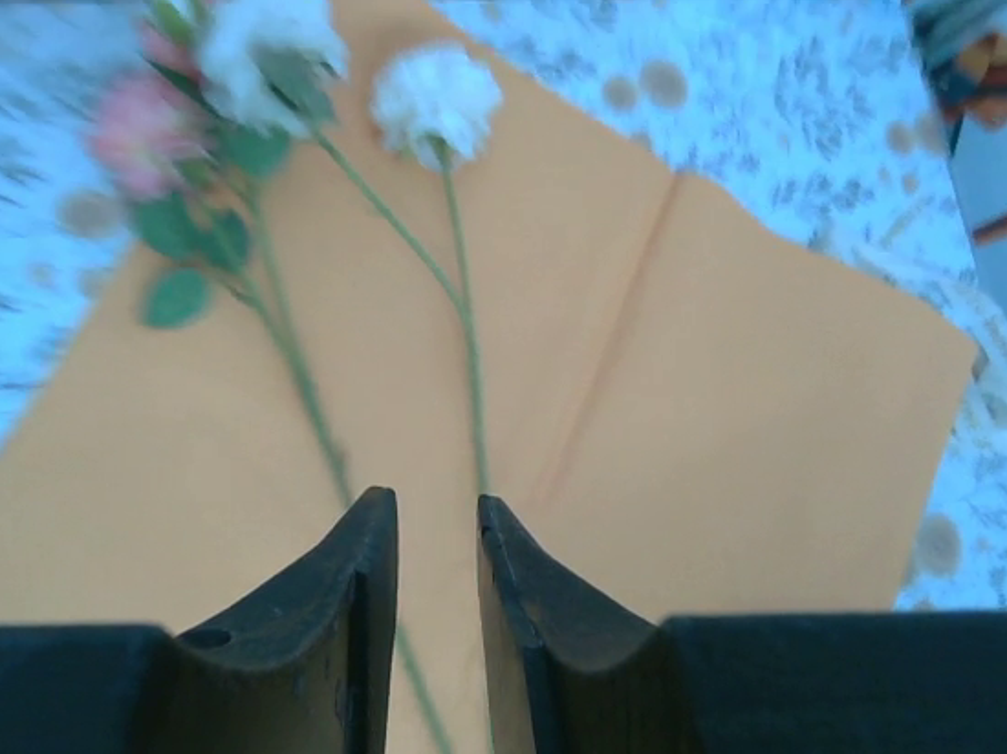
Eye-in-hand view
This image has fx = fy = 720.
Which of the two, the white bloom at pixel [433, 97] or the paper at pixel [722, 409], is further from the camera?

the paper

width of the white bloom at pixel [433, 97]? Round it.

0.07 meters

Straight-line distance, the white bloom at pixel [433, 97] to the paper at pixel [722, 409]? Round it.

0.28 meters

